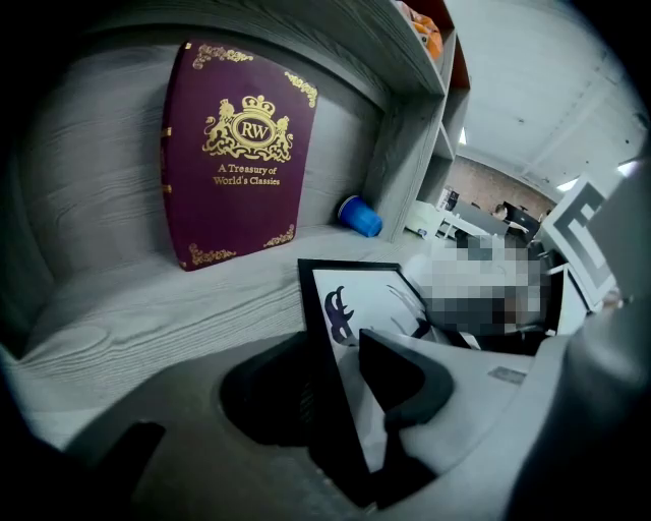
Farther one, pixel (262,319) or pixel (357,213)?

pixel (357,213)

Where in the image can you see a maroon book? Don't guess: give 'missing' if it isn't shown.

(239,153)

